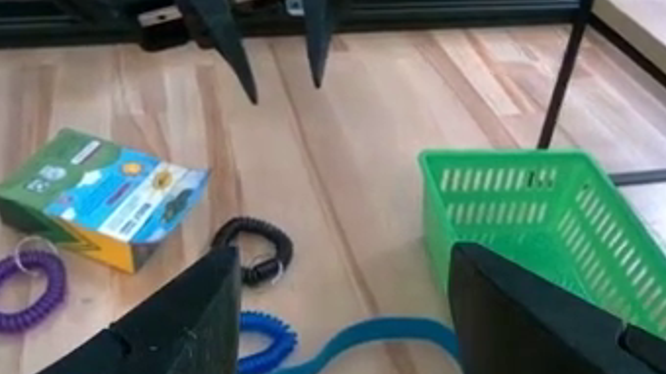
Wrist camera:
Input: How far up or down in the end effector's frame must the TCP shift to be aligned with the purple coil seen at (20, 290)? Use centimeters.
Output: It's 12.9 cm down in the gripper's frame.
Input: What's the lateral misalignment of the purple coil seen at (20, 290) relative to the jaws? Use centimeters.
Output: About 16.7 cm left, I think.
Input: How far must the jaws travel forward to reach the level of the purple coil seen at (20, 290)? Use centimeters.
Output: 21.2 cm forward.
